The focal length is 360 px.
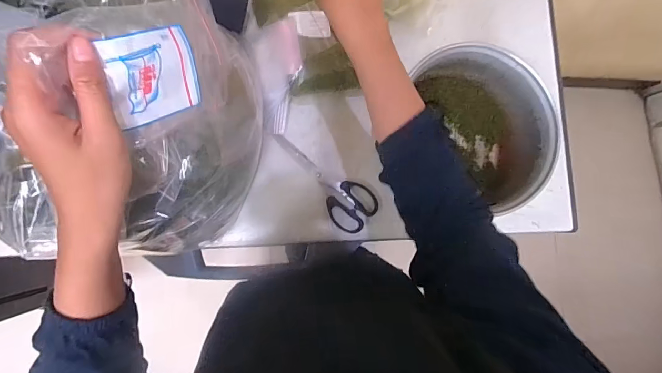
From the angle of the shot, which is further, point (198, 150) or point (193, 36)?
point (198, 150)

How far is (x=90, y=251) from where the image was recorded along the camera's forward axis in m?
0.243

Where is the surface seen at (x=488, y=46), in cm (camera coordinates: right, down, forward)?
(21.5, -19.1, 48.9)

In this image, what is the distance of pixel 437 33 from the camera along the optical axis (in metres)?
0.646

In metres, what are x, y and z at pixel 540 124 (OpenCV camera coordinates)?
(0.301, -0.089, 0.514)

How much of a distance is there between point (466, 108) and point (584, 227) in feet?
7.019

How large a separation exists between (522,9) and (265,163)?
0.541m

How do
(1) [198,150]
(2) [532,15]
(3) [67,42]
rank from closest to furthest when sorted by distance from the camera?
(3) [67,42] → (1) [198,150] → (2) [532,15]

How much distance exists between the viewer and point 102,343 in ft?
0.887

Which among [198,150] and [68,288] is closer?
[68,288]

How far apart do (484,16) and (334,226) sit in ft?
1.467

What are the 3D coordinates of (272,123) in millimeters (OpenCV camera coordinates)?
(-87, -94, 533)

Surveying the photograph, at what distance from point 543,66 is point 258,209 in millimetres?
578

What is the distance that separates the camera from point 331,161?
22.68 inches

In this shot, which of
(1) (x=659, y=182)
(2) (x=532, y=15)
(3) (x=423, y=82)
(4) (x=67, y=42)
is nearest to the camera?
(4) (x=67, y=42)

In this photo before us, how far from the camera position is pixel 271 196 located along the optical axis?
55.4cm

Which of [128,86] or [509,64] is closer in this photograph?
[128,86]

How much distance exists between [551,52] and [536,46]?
32 mm

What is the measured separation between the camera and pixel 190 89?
283 mm

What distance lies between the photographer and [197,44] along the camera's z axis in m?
0.304

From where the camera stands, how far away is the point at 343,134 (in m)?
0.573

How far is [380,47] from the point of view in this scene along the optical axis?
0.330 metres

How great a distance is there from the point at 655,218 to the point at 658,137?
419 mm
